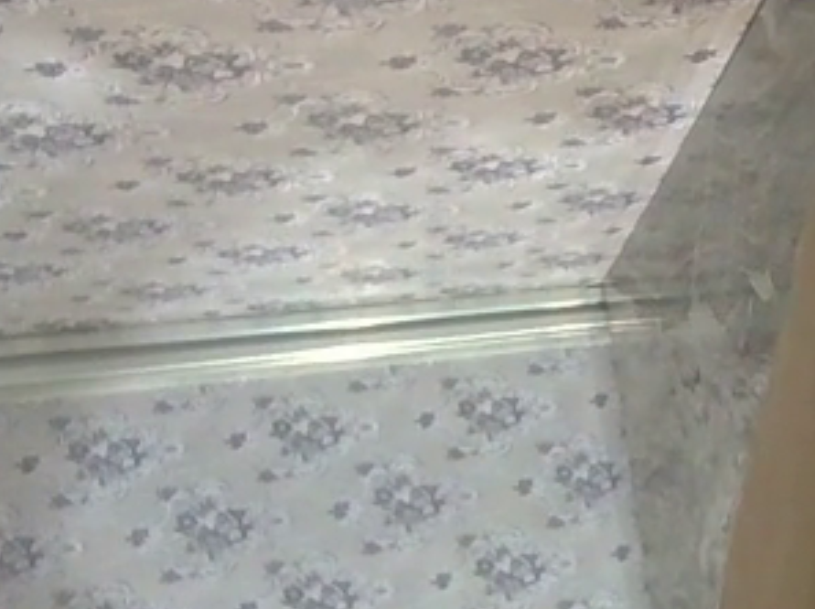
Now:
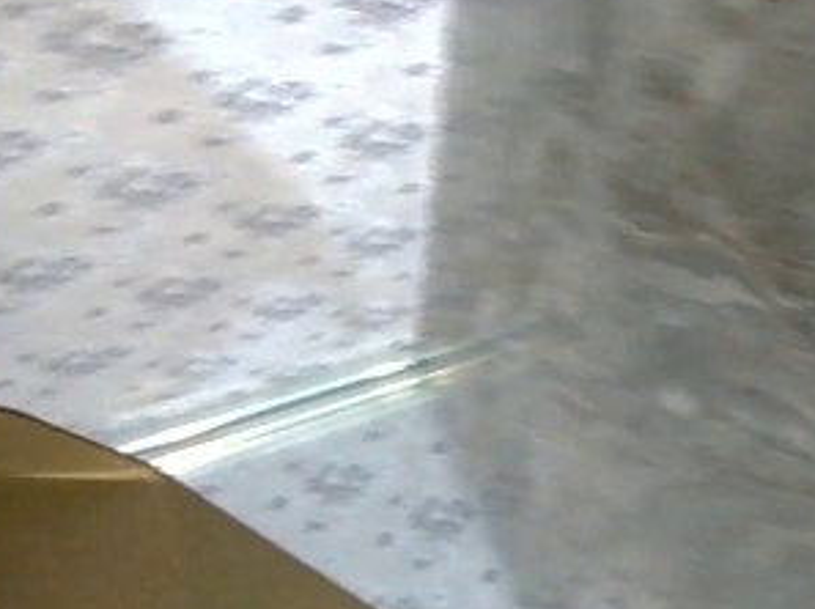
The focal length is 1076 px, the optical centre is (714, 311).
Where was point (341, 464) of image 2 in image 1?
[497, 394]
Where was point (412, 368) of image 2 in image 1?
[594, 309]
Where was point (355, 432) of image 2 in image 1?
[519, 361]
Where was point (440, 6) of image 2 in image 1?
out of view
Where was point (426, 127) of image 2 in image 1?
[688, 109]
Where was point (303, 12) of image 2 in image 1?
out of view
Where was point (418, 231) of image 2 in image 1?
[642, 198]
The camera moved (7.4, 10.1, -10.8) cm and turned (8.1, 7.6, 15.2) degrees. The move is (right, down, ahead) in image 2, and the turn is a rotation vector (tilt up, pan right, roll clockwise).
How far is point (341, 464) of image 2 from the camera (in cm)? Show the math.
Same point in image 1: (497, 394)
Lens distortion: small
Corrected for the turn = (497, 394) rotated by (-8.1, -7.6, -15.2) degrees = (390, 632)
Shift in y = 632 - 464 = 168 px
Pixels from centre = 632 - 311 = 321 px
Depth = (focal length · move down - pixels from centre · move ahead) / shift = (1076 · 10.1 - 321 · (-10.8)) / 168 = (10867.6 - (-3466.8)) / 168 = 14334.4 / 168 = 85.3 cm
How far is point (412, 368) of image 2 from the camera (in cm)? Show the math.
Same point in image 1: (594, 309)
Lens distortion: small
Corrected for the turn = (594, 309) rotated by (-8.1, -7.6, -15.2) degrees = (470, 515)
Shift in y = 515 - 368 = 147 px
Pixels from centre = 515 - 311 = 204 px
Depth = (focal length · move down - pixels from centre · move ahead) / shift = (1076 · 10.1 - 204 · (-10.8)) / 147 = (10867.6 - (-2203.2)) / 147 = 13070.8 / 147 = 88.9 cm
